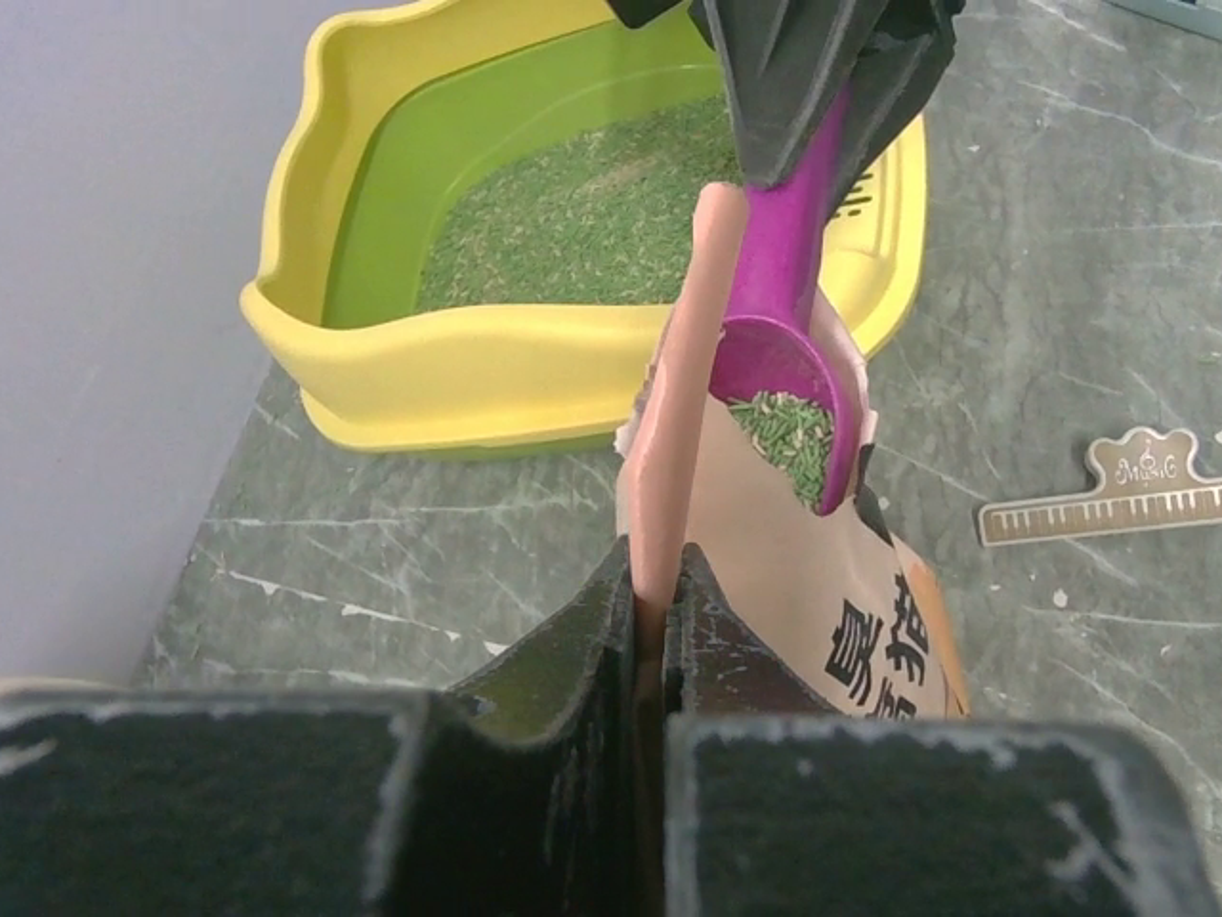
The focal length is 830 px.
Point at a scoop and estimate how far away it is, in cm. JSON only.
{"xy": [770, 358], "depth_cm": 23.3}
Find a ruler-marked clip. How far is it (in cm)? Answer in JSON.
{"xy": [1154, 495], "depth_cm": 37.3}
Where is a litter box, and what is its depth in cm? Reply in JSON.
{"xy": [455, 85], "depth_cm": 55.0}
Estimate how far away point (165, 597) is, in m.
0.584
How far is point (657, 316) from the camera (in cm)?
37.0
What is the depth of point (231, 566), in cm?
57.1
